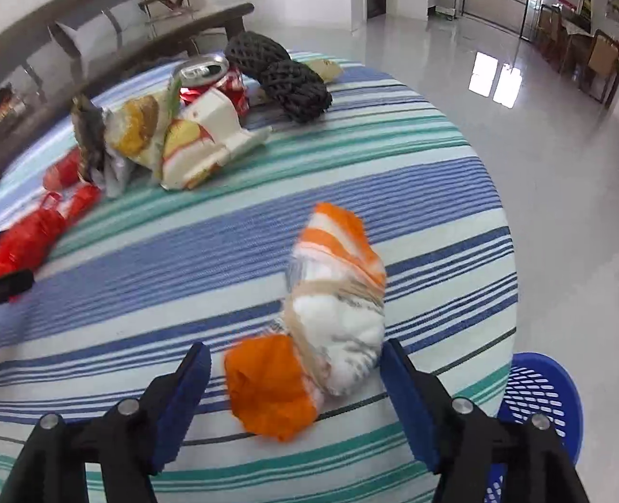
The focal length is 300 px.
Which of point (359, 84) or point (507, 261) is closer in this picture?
point (507, 261)

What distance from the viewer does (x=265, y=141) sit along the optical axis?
0.222 m

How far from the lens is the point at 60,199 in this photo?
209 millimetres

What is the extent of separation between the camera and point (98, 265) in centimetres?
16.4

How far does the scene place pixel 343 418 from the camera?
111 millimetres

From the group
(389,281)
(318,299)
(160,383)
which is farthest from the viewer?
(389,281)

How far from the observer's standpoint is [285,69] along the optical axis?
20.4 cm

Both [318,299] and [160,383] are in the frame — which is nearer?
[160,383]

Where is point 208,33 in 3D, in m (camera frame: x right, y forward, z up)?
(-0.312, 0.727, 0.723)

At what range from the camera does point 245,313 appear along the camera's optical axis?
0.142 m

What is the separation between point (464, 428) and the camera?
2.38 inches

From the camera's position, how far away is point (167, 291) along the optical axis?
150 mm

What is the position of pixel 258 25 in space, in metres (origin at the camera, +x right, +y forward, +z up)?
(-0.430, 2.115, 2.110)

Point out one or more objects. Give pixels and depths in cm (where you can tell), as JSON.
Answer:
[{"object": "red bag", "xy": [29, 239]}, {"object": "soda can", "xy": [201, 77], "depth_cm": 21.3}, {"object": "blue basket", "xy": [532, 398], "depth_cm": 34.5}]

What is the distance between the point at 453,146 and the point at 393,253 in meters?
0.131

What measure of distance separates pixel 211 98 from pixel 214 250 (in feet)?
0.435

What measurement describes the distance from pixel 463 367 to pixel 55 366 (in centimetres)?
23.3

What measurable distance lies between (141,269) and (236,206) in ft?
0.237
